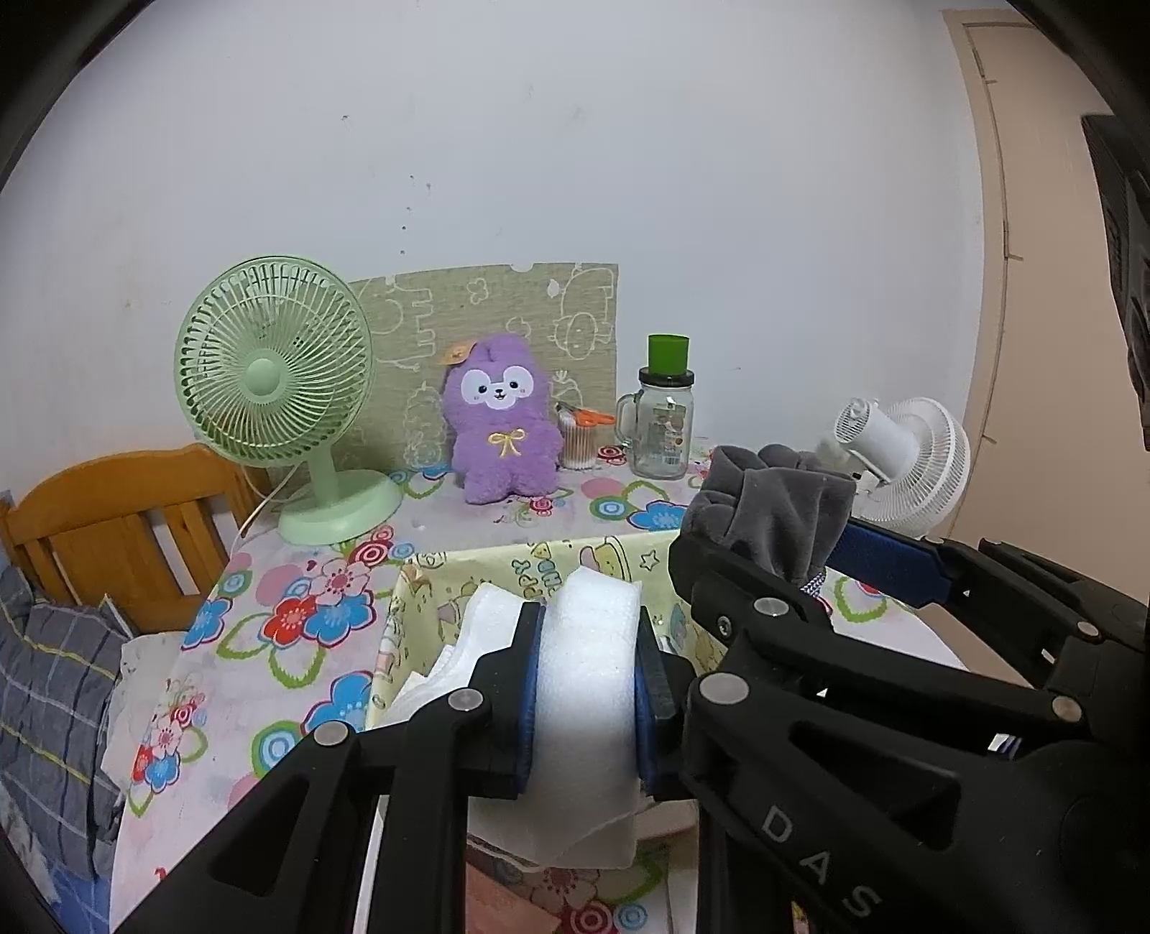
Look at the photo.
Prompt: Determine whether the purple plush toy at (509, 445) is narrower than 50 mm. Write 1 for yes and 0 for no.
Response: 0

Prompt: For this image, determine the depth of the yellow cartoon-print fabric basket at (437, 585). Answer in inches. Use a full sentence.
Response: Looking through the camera, the yellow cartoon-print fabric basket at (437, 585) is about 10.8 in away.

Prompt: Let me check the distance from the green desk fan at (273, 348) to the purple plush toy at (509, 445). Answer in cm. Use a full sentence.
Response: Measured in 3D, the distance from the green desk fan at (273, 348) to the purple plush toy at (509, 445) is 28.9 cm.

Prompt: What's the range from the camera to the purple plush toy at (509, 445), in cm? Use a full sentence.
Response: The purple plush toy at (509, 445) has a depth from the camera of 51.3 cm.

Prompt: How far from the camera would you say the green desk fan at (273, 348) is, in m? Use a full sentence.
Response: Measured from the camera, the green desk fan at (273, 348) is 0.310 m away.

